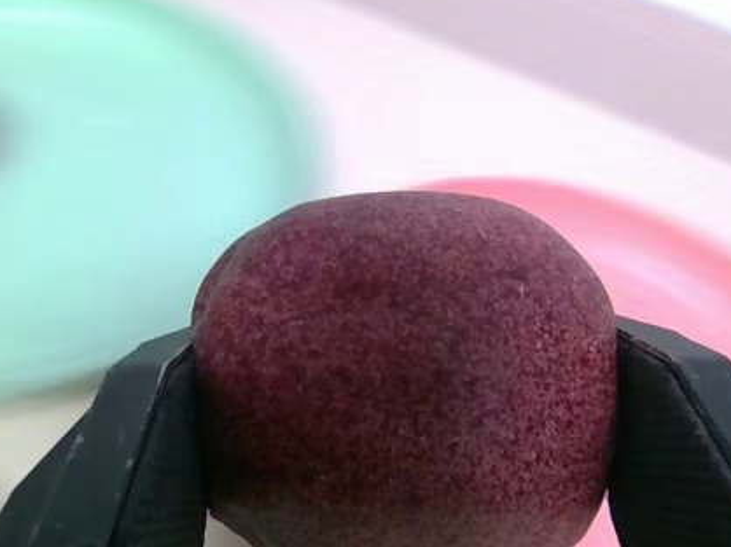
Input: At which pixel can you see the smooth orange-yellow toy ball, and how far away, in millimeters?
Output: I don't see any smooth orange-yellow toy ball in this image.
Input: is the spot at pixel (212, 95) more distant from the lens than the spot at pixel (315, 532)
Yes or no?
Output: Yes.
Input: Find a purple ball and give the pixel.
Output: (406, 394)
